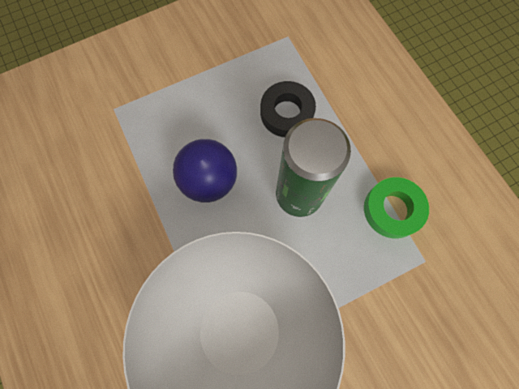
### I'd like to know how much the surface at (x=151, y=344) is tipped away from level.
63 degrees

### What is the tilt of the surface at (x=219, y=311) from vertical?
90 degrees

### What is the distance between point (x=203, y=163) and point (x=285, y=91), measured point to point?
14.4cm

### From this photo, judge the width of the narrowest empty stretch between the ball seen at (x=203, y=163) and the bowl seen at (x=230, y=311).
5.5cm

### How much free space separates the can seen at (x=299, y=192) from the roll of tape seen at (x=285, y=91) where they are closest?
4.4cm

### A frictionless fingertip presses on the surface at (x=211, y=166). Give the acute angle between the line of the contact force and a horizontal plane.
68 degrees

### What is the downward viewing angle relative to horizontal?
74 degrees

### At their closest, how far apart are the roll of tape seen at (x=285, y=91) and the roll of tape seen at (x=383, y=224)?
10.1cm

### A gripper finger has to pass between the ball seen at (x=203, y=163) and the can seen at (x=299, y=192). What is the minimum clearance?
4.3cm

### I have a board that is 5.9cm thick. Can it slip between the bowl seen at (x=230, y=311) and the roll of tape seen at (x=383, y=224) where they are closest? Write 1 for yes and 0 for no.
1

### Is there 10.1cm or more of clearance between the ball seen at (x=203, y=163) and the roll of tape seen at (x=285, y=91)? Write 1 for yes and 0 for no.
0

